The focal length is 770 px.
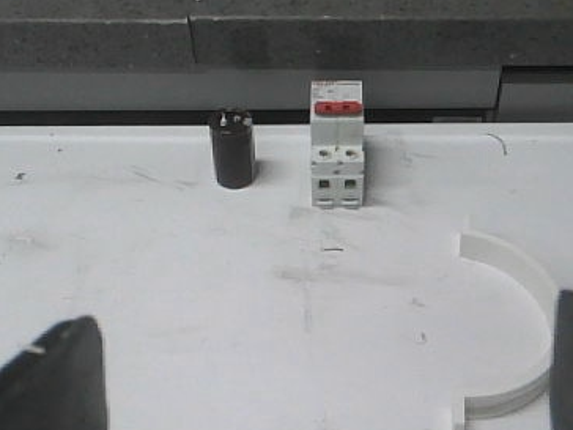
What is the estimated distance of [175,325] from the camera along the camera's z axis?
0.467m

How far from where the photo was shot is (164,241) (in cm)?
51.7

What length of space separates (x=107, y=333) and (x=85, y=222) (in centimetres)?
9.8

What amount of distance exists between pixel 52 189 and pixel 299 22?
211mm

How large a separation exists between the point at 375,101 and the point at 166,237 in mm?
197

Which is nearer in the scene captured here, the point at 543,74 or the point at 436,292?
the point at 436,292

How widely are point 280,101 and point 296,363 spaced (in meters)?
0.233

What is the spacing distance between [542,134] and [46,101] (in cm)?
38.3

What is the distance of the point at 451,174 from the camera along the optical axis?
55.3 centimetres

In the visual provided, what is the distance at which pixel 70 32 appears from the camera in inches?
21.53

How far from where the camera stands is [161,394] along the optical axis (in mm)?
433

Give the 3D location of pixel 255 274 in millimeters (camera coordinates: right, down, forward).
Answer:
(-19, 37, 493)

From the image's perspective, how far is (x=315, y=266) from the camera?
49.5 centimetres

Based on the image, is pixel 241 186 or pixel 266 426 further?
pixel 241 186

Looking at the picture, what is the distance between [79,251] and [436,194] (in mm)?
243

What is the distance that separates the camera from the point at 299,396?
0.428 metres

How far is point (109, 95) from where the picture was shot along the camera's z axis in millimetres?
603

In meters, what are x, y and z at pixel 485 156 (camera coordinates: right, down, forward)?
(0.147, -0.043, 0.564)

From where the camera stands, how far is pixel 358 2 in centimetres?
54.3

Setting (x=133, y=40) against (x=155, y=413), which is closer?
(x=155, y=413)

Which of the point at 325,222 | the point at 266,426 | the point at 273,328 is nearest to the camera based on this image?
the point at 266,426

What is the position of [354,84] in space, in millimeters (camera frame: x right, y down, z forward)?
(47, -89, 523)

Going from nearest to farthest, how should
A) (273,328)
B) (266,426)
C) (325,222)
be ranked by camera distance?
1. (266,426)
2. (273,328)
3. (325,222)
